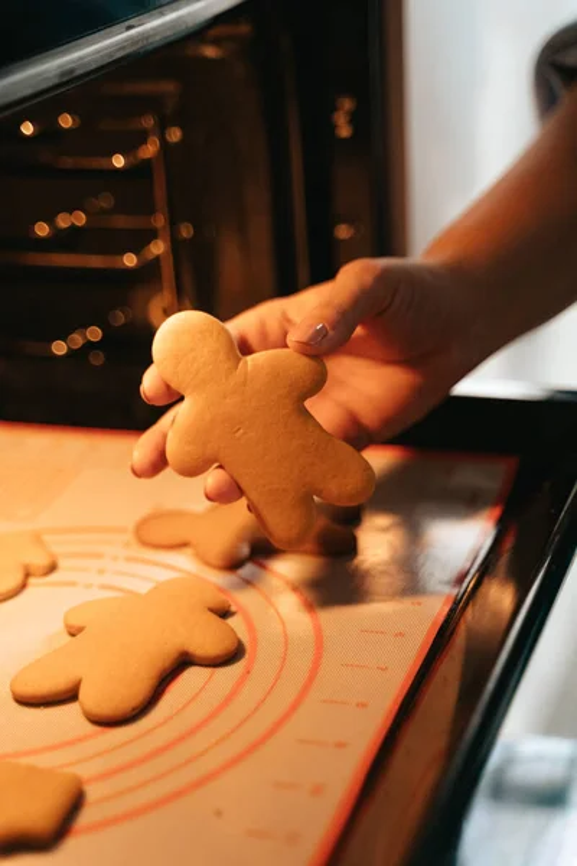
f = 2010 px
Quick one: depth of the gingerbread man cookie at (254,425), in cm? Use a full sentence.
Seen from the camera, the gingerbread man cookie at (254,425) lies at a depth of 83.3 centimeters.
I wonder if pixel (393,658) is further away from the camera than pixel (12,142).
no
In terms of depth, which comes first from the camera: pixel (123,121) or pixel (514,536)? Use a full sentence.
Between pixel (123,121) and pixel (514,536), the one that comes first in depth is pixel (514,536).
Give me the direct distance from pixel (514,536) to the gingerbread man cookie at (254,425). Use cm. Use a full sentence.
The distance from pixel (514,536) to the gingerbread man cookie at (254,425) is 13.4 centimeters.
